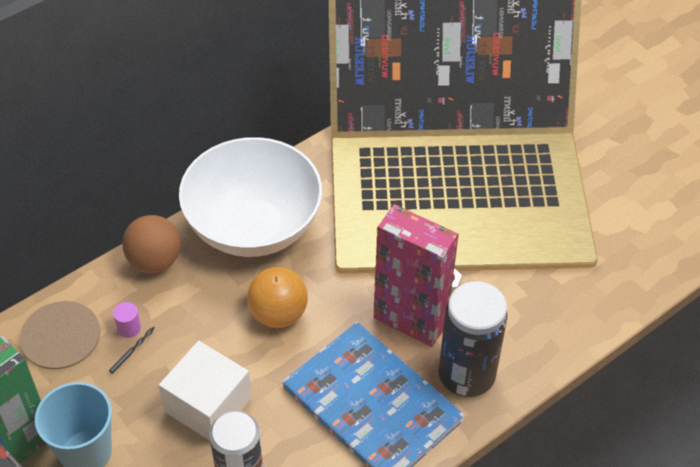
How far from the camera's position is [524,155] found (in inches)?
66.18

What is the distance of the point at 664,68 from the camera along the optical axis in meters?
1.803

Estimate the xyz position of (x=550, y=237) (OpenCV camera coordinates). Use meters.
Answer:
(0.261, 0.005, 1.593)

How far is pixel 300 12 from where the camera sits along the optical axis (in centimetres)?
187.2

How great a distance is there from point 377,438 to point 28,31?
2.219ft

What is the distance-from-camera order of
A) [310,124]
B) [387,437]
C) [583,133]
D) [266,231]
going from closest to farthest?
[387,437] → [266,231] → [583,133] → [310,124]

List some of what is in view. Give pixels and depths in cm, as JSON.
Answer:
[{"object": "box", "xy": [204, 388], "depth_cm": 139.2}, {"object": "cup", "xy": [76, 425], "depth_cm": 141.2}]

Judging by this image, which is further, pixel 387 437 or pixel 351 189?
pixel 351 189

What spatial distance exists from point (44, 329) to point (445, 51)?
0.643 metres

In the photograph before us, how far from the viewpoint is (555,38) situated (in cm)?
165.5

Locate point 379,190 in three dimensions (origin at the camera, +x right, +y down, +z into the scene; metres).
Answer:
(0.040, -0.057, 1.638)

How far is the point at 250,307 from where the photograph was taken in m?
1.489

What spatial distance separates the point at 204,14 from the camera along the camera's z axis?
1.737 metres

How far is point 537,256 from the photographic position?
5.164 ft

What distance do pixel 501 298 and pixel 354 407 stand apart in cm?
22.1

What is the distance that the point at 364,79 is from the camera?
1667mm

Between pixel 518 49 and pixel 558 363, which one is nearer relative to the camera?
pixel 558 363

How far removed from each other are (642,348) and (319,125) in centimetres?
71.7
